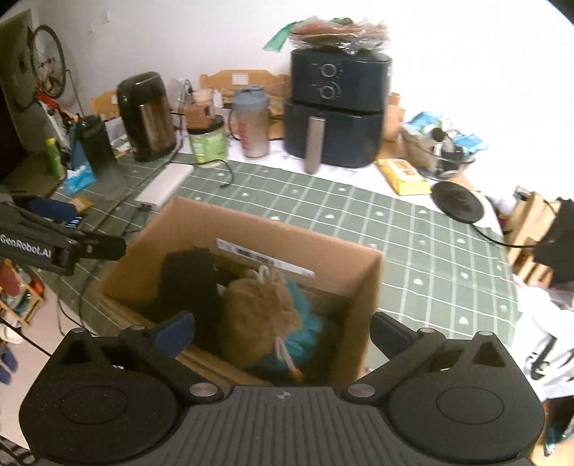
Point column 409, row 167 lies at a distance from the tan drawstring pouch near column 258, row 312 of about 0.55 metres.
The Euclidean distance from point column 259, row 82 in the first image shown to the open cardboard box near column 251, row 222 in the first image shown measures 0.88 metres.
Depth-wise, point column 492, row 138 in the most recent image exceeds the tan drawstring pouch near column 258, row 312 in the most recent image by 0.41 metres.
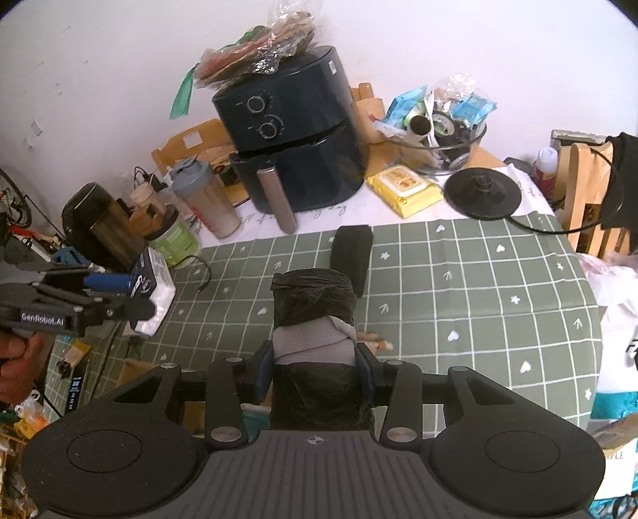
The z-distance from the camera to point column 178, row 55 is 0.66 metres.
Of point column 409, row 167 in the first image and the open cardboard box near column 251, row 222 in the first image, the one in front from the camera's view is the open cardboard box near column 251, row 222 in the first image.
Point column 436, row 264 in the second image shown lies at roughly 0.43 metres from the camera.
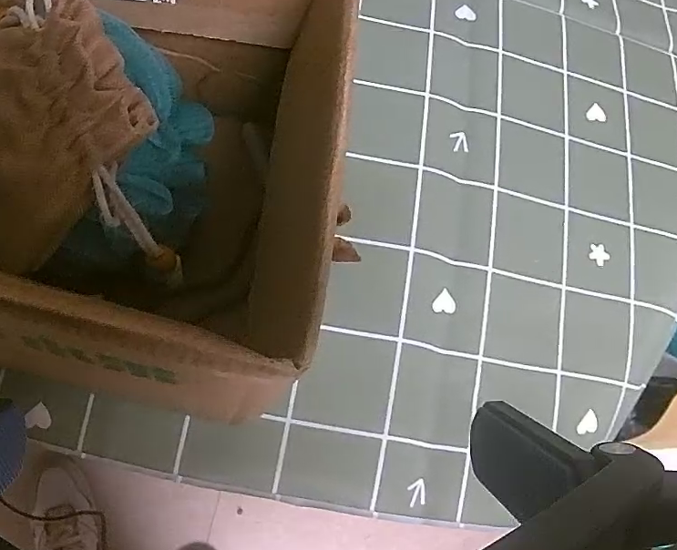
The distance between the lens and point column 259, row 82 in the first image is 0.91 metres.
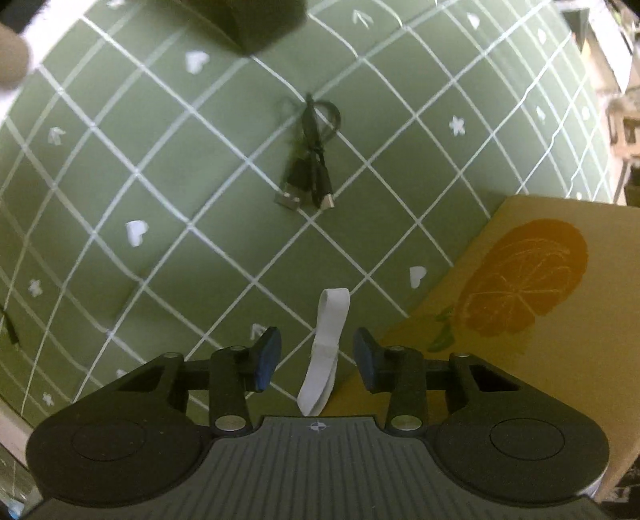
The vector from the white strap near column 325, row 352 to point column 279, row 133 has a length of 0.13 metres.
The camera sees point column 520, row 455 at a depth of 0.04 metres.
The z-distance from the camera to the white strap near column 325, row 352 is 0.18 metres.
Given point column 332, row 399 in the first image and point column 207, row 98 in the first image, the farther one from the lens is point column 207, row 98 in the first image.
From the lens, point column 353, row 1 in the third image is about 0.21 metres away.
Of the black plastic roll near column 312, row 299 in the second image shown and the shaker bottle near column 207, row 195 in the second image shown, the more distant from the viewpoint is the shaker bottle.
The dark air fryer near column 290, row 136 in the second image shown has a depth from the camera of 0.49 metres.
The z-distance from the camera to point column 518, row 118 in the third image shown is 0.41 metres.
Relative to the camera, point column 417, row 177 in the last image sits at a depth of 0.17 metres.
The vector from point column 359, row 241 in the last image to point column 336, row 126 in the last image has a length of 0.07 metres.
